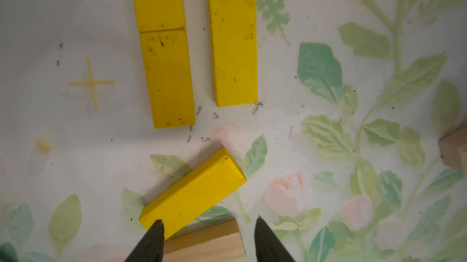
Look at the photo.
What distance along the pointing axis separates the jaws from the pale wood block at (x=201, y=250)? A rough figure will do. Still 3 cm.
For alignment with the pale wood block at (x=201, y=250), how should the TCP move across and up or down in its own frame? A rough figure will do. It's 1 cm left and 7 cm down.
